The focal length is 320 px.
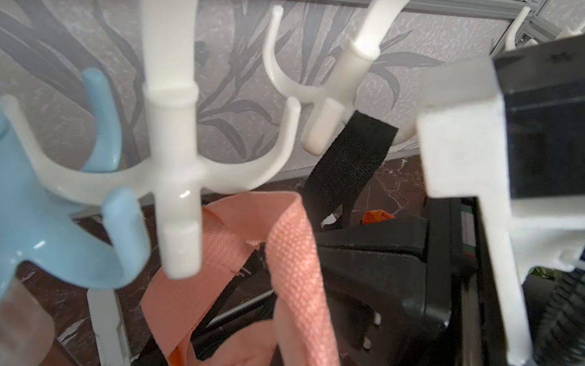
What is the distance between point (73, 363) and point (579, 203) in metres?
0.223

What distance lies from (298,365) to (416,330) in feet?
0.236

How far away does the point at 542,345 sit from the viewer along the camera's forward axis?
0.345 feet

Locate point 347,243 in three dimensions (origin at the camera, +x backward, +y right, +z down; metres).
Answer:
(-0.148, 0.025, 0.026)

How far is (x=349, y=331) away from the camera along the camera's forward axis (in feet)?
0.525

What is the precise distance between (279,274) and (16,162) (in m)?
0.068

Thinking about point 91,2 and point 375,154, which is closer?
point 375,154

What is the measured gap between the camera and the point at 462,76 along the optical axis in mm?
86

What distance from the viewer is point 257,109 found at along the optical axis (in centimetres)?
61.2

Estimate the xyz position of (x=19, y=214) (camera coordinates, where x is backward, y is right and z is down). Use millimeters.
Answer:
(-86, -70, 7)

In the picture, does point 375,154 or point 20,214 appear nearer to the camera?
point 20,214

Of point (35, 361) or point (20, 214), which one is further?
point (35, 361)

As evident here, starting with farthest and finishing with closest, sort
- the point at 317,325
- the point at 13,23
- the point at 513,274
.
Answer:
the point at 13,23 → the point at 513,274 → the point at 317,325

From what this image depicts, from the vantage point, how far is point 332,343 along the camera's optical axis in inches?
2.82

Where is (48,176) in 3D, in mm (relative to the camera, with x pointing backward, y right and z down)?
(-98, -71, -2)

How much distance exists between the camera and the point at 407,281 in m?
0.125

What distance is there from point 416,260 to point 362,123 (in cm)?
6.7

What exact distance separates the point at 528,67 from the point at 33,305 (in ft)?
0.581

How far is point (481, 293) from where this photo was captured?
12.5 cm

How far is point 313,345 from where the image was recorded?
6.9 cm

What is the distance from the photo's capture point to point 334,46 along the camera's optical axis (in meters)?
0.579

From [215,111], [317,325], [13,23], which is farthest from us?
[215,111]

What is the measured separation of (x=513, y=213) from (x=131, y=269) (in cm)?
10.3
